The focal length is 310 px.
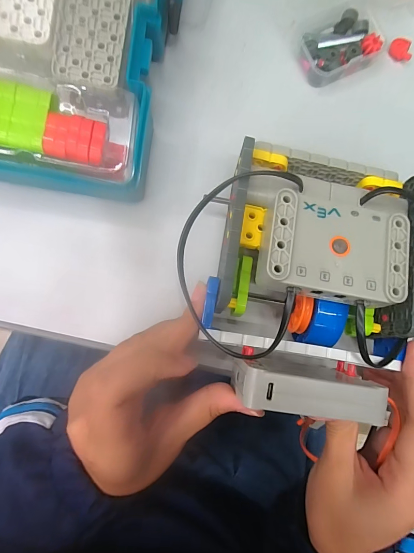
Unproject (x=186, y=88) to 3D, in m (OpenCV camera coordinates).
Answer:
(-0.014, -0.139, 0.240)

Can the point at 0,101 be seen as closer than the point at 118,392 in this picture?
No

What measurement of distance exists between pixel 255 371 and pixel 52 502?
0.148 m

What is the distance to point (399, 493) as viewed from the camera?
0.149m

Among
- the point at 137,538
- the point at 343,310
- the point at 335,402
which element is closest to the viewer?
the point at 335,402

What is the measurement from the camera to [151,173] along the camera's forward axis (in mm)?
229

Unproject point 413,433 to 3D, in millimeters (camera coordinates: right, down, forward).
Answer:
(113, 86, 156)

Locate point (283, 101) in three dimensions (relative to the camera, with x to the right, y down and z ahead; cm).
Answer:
(6.0, -13.4, 24.3)

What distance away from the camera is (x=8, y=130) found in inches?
7.22

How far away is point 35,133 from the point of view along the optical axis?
7.20 inches

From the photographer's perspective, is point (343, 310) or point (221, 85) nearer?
point (343, 310)

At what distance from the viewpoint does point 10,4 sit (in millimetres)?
187

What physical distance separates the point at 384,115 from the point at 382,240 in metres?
0.150

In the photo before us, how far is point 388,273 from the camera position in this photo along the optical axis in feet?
0.510

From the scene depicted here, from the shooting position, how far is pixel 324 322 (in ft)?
0.584

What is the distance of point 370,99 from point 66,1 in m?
0.220

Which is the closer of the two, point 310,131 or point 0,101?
point 0,101

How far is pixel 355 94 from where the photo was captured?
247 millimetres

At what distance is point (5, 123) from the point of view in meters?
0.183

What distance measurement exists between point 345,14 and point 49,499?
1.279 ft

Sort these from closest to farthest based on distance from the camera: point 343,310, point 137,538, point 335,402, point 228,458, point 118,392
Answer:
point 118,392, point 335,402, point 343,310, point 137,538, point 228,458

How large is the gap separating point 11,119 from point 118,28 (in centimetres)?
8.4

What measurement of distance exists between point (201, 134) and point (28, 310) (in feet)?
0.653
